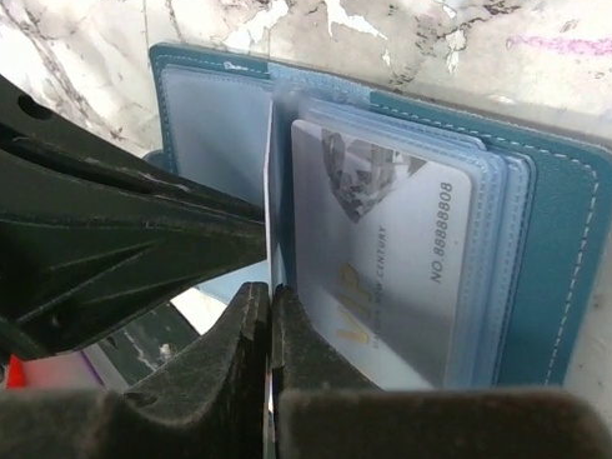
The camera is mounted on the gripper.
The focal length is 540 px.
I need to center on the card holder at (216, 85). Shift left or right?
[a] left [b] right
a
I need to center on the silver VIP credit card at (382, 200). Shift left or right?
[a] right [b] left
a
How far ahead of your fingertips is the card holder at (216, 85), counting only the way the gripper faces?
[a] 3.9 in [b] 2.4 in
b
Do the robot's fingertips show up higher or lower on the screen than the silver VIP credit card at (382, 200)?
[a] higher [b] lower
b
